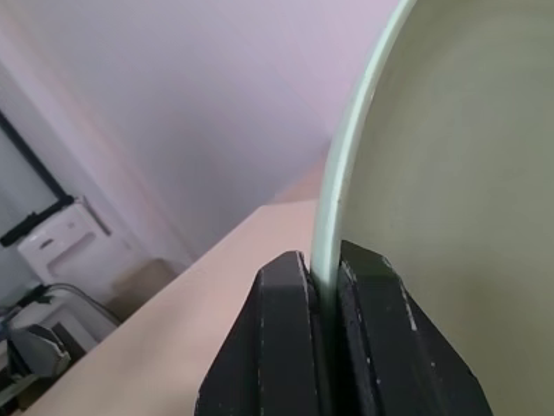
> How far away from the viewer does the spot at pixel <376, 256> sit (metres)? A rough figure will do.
0.08m
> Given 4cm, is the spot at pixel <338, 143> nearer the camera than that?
No
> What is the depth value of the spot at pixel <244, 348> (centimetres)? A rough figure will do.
7cm
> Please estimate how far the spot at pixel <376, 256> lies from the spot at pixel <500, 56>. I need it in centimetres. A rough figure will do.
8cm
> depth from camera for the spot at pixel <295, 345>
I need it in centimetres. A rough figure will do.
7cm
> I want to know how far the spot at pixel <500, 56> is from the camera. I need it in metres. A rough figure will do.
0.13m
